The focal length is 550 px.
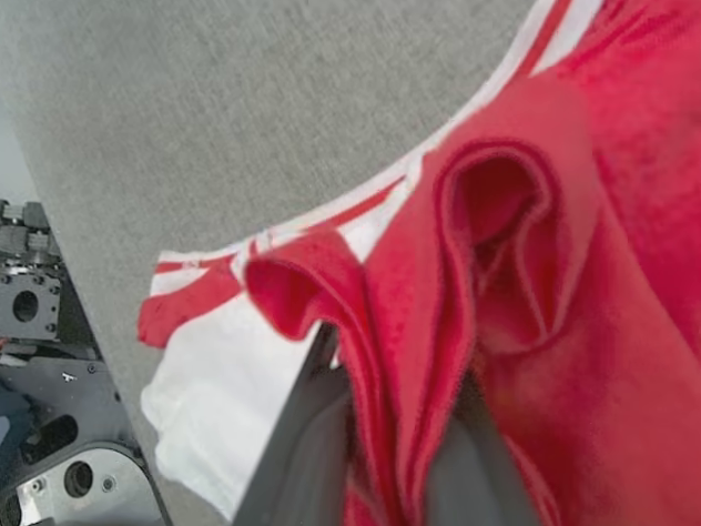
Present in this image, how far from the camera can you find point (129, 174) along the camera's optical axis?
0.627 feet

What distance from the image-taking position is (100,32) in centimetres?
19.9

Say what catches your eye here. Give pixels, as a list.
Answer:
- garment [612, 315]

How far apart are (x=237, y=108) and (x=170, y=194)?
3.7 cm

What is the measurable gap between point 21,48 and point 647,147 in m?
0.23

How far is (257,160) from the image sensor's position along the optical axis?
0.562 feet

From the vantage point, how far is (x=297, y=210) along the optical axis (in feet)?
0.54

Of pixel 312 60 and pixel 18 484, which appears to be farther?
pixel 18 484

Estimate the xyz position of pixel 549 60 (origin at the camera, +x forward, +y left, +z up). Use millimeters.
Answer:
(139, -51, 53)

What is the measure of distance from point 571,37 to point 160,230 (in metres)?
0.14

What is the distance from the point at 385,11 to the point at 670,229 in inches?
3.87

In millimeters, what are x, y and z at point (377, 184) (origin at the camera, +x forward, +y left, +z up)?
(154, -8, 22)

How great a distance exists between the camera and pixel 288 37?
0.557 feet

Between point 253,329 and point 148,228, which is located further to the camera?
point 148,228

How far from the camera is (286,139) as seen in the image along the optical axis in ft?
0.55

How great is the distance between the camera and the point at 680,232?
123mm

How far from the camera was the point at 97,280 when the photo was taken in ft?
0.64

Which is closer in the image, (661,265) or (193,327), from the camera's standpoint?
(661,265)
